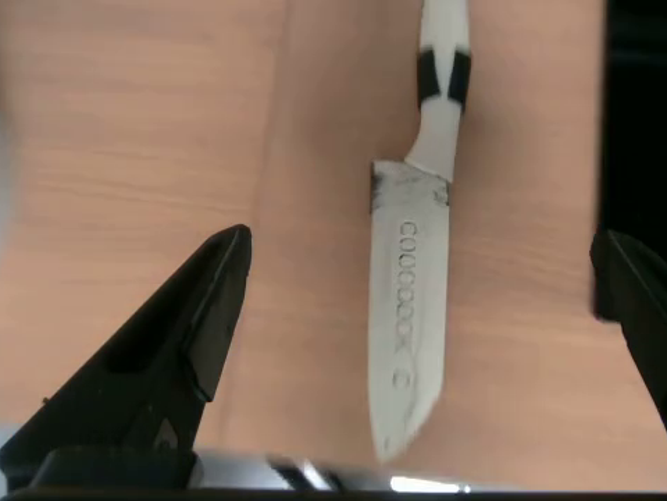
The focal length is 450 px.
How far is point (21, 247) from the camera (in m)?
0.27
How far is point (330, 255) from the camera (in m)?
0.27
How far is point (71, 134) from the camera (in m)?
0.29
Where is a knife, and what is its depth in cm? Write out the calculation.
Location: (414, 301)
Endpoints: (372, 227), (449, 233)
Apparent size = √((449 − 372)² + (233 − 227)²) = 77 px
True size ≈ 4.4 cm
Depth = focal length × true size / apparent size = 450 × 4.4 / 77 = 25.7 cm
